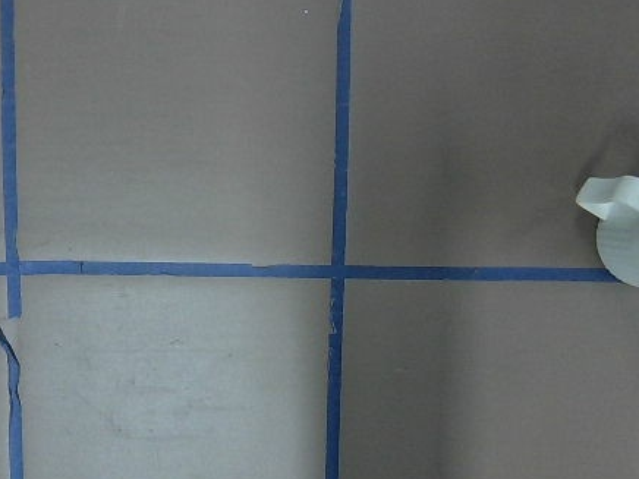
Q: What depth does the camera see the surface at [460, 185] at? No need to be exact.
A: around 51 cm
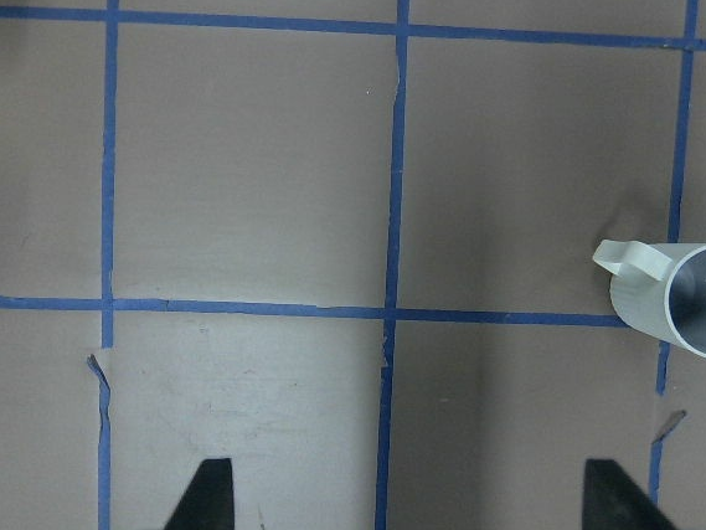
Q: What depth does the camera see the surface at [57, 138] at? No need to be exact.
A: around 49 cm
